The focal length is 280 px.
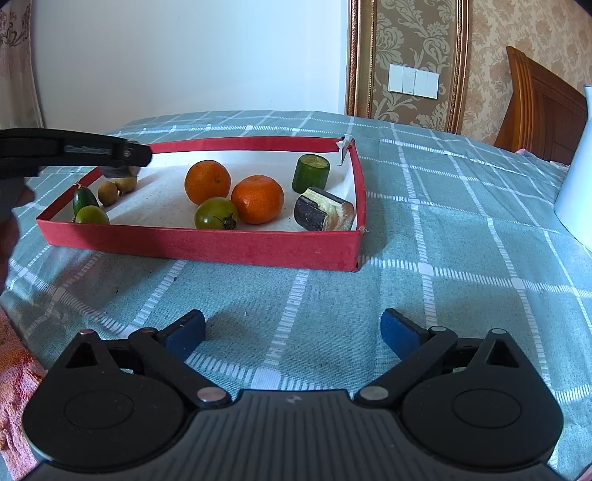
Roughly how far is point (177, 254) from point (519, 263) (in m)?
0.29

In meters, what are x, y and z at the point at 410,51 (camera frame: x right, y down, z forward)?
(0.355, -0.591, 0.628)

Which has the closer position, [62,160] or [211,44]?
[62,160]

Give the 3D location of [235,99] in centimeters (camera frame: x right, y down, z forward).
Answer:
(-19.2, -48.2, 80.4)

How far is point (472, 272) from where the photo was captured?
186 millimetres

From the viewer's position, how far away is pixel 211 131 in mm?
481

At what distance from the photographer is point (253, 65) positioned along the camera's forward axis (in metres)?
0.73

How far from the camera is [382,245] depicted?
0.21 meters

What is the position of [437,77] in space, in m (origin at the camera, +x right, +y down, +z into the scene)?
(0.458, -0.538, 0.671)

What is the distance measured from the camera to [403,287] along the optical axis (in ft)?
0.58

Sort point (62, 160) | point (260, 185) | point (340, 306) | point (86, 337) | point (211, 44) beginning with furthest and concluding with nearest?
point (211, 44) > point (260, 185) > point (340, 306) > point (62, 160) > point (86, 337)

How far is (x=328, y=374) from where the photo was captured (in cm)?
13.0

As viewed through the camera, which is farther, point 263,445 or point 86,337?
point 86,337

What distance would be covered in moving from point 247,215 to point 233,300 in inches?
3.09

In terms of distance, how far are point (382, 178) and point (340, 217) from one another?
0.475 feet

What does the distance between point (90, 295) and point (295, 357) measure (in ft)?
0.52

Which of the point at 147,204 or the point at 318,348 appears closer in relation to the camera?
the point at 318,348

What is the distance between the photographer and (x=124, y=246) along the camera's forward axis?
192 mm

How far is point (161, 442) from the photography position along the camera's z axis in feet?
0.12

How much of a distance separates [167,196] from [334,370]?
0.24 m

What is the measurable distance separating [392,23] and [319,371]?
89.0cm

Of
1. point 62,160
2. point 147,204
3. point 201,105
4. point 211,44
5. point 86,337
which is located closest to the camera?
point 86,337

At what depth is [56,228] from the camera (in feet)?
0.62
